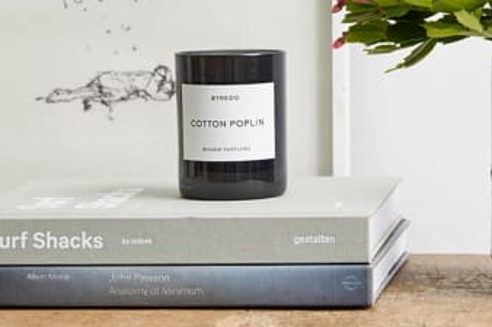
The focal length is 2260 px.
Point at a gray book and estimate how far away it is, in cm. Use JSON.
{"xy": [173, 282], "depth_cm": 137.5}
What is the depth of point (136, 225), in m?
1.380
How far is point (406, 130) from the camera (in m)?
1.613
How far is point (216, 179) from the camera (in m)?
1.424
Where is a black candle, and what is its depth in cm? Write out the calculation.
Location: (232, 124)
Opposite edges: (230, 50), (232, 199)
Apparent size = √((232 − 230)² + (199 − 50)²) = 149 px
Physical size ≈ 9.4 cm
Depth = focal length × physical size ÷ apparent size = 2260 × 9.4 ÷ 149 = 142.6 cm
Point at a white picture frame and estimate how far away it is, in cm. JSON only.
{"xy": [63, 2], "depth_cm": 161.2}
